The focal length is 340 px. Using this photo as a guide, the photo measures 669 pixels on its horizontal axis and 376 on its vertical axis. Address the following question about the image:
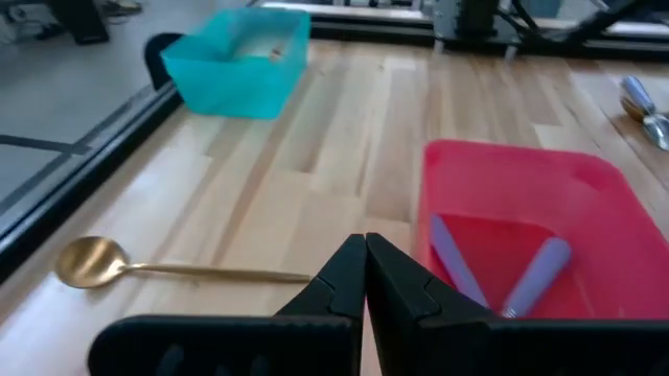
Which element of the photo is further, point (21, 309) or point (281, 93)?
point (281, 93)

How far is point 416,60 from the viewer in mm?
504

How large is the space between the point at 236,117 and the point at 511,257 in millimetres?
313

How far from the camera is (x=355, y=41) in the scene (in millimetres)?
556

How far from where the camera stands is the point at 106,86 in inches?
92.75

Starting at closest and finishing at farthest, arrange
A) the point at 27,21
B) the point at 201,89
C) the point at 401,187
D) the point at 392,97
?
the point at 401,187 < the point at 201,89 < the point at 392,97 < the point at 27,21

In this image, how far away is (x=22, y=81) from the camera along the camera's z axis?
239.4 centimetres

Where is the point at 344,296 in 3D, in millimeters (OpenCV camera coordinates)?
(1, 20, 65)

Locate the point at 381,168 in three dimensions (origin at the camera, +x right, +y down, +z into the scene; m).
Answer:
(0.042, -0.022, 0.325)

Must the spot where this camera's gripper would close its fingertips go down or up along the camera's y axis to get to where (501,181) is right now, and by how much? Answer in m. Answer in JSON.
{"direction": "up", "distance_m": 0.027}

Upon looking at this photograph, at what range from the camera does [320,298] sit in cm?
6.4

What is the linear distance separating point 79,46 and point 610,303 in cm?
377.6

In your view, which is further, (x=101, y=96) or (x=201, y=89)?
(x=101, y=96)

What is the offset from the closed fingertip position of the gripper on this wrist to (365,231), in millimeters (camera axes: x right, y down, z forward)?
(12, 13, 160)

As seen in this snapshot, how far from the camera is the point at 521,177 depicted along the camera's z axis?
250 mm

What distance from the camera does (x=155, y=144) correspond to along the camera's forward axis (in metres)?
0.350

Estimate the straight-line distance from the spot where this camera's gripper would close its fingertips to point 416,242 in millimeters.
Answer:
162

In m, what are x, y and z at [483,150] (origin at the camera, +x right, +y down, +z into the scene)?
(0.105, -0.029, 0.242)

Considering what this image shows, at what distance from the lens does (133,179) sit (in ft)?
1.026

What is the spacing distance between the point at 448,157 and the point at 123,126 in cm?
31.6

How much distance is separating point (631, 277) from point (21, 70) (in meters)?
3.570

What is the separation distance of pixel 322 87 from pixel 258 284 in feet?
0.952

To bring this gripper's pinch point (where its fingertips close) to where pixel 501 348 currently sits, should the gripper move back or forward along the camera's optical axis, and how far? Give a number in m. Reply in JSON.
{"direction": "back", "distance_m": 0.074}

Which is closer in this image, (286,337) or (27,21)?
(286,337)

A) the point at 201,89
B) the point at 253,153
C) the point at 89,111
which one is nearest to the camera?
the point at 253,153

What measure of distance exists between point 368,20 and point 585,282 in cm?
51.4

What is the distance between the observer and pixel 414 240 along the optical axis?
0.263 m
